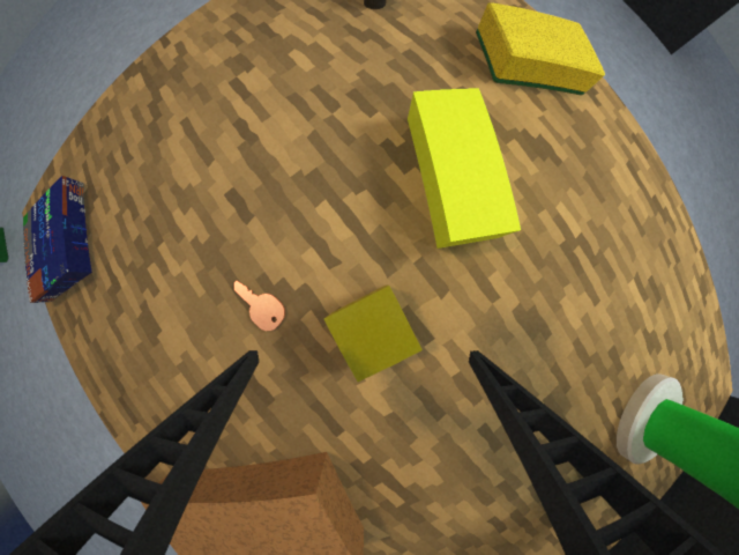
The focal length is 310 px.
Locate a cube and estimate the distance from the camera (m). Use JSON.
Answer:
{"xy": [373, 333], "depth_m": 0.157}

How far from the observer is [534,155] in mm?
197

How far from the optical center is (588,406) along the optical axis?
19.3 centimetres

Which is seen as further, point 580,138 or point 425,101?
point 580,138

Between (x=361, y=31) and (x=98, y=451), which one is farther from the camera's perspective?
(x=98, y=451)

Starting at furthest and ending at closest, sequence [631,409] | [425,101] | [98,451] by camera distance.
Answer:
1. [98,451]
2. [631,409]
3. [425,101]

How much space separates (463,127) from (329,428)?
213 millimetres

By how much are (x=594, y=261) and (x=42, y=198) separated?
49.7 cm

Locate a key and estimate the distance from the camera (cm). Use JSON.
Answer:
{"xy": [262, 308], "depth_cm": 19.2}

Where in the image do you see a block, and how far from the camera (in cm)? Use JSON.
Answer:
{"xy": [461, 167], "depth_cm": 16.2}

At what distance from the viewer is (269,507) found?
14.2cm

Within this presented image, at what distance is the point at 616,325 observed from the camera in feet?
0.637

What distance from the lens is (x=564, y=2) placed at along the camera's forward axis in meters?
0.947

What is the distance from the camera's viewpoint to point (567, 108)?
0.197m

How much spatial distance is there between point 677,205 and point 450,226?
0.915 ft

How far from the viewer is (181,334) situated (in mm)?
196

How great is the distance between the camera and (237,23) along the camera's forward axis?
0.656 feet

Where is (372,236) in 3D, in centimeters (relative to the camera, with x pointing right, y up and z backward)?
(0.2, 2.6, -19.6)

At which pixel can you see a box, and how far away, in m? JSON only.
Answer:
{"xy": [270, 511], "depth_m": 0.142}

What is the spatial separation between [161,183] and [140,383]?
0.541 ft

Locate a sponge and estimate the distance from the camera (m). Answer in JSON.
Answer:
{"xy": [537, 50], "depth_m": 0.158}

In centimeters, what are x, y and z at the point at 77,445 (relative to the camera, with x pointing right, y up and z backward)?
(-155.5, -89.6, -92.2)
